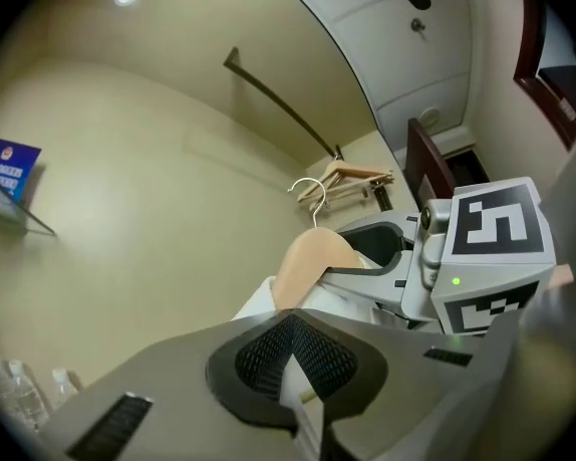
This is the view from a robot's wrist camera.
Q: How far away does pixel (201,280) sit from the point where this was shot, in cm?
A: 36.7
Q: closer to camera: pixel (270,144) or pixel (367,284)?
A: pixel (367,284)
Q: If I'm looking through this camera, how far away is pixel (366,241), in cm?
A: 16.5
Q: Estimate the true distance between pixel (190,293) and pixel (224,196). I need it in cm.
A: 33.0
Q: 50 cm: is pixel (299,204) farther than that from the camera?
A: yes
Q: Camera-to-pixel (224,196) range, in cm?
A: 50.3
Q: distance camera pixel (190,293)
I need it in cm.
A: 33.5
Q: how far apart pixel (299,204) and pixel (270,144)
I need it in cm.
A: 39.6
